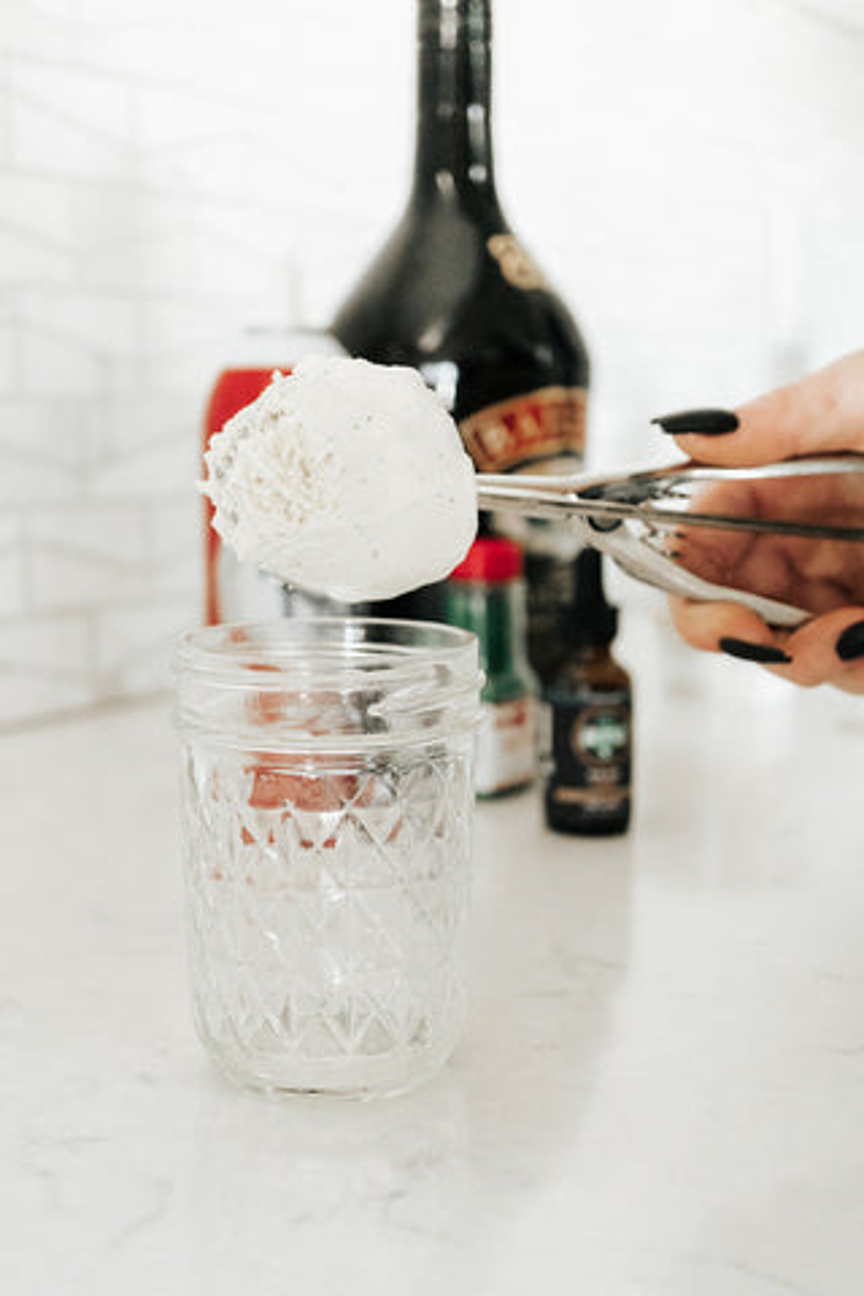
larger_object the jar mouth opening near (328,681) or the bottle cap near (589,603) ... The jar mouth opening
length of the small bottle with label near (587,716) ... 8 cm
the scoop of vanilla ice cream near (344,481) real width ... 5 cm
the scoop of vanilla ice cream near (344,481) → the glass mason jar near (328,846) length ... 9 cm
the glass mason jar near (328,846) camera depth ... 46 cm
